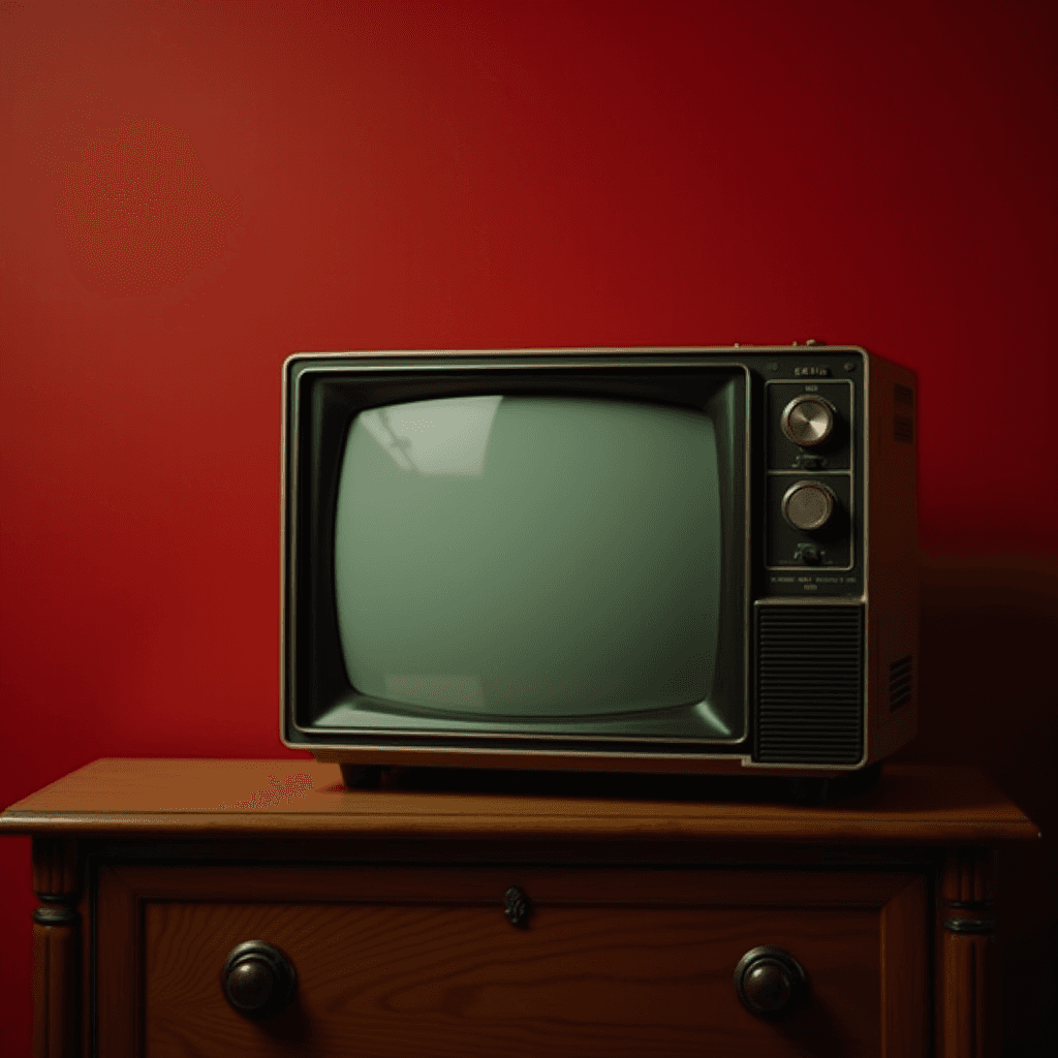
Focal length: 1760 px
In this image, the depth of the vintage television set at (599, 560) is roughly one hundred twenty-nine centimetres.
In this image, the depth of the control panel at (809, 485) is roughly one hundred twenty-six centimetres.
In this image, the depth of the wooden drawer knob at (257, 978) is roughly one hundred twenty-six centimetres.
In this image, the depth of the speaker grille at (808, 686) is roughly one hundred twenty-six centimetres.
In this image, the depth of point (694, 846) is roughly one hundred twenty-six centimetres.
